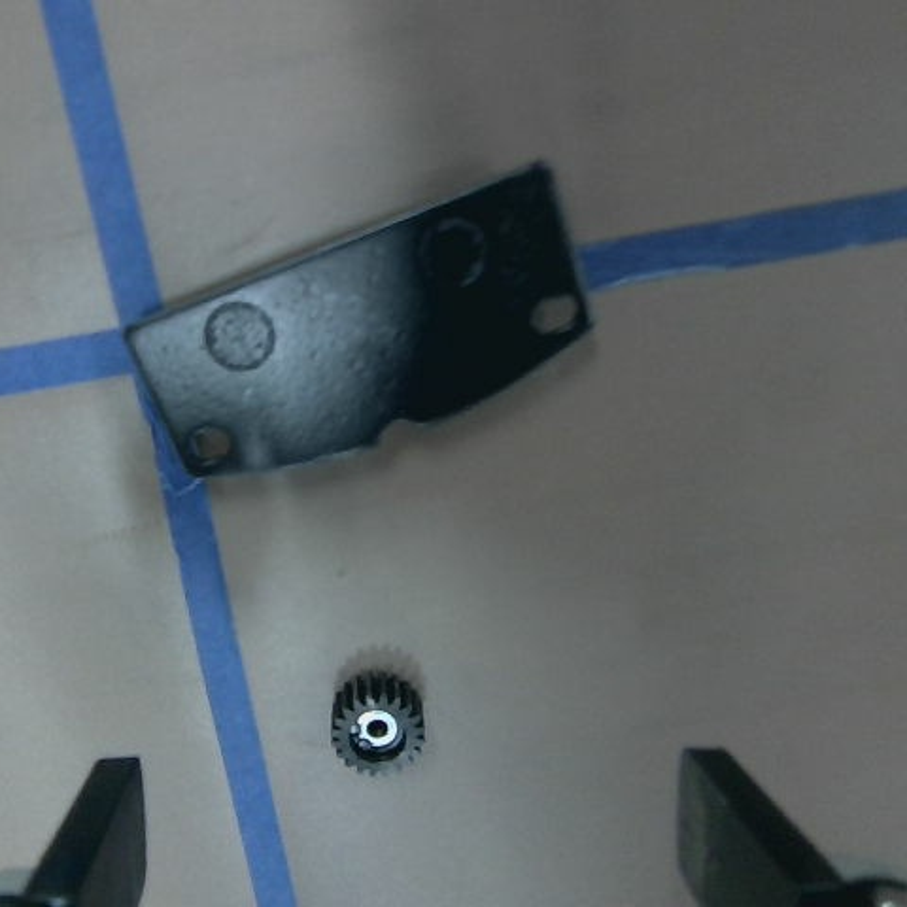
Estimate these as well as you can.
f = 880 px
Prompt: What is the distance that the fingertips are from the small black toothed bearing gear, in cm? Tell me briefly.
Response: About 4.1 centimetres.

